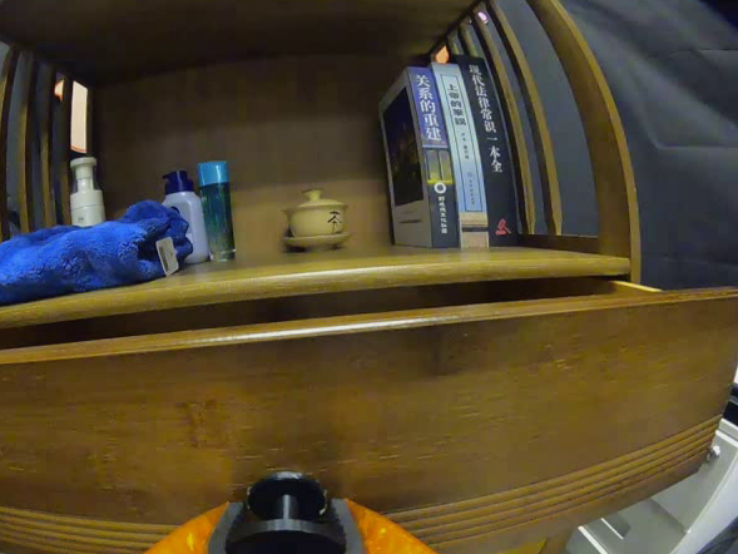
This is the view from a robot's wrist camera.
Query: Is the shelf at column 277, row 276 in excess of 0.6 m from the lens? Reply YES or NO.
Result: NO
